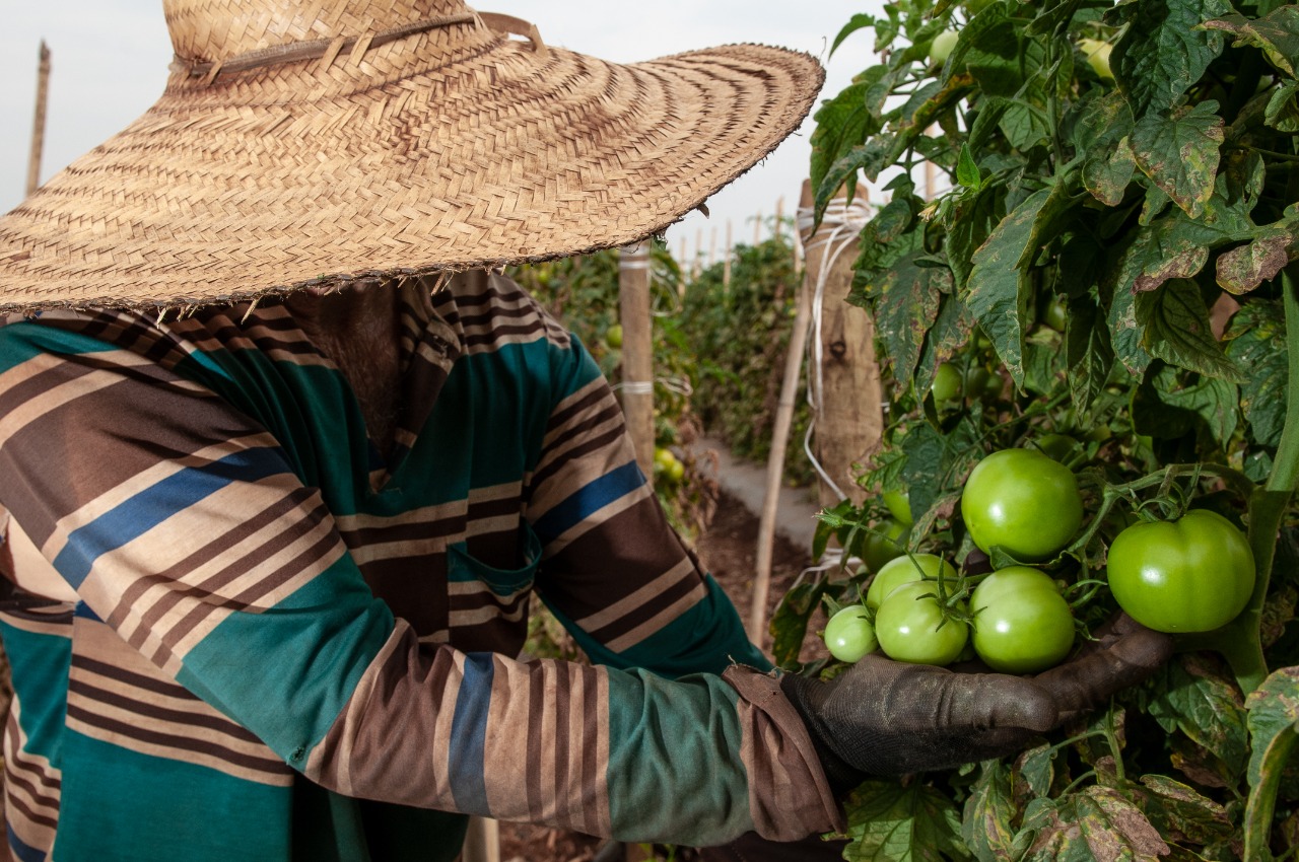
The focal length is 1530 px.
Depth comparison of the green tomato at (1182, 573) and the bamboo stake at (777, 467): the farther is the bamboo stake.
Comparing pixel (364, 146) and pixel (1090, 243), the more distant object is pixel (364, 146).
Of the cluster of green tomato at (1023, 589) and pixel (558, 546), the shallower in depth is the cluster of green tomato at (1023, 589).
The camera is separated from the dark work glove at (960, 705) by 31.1 inches.
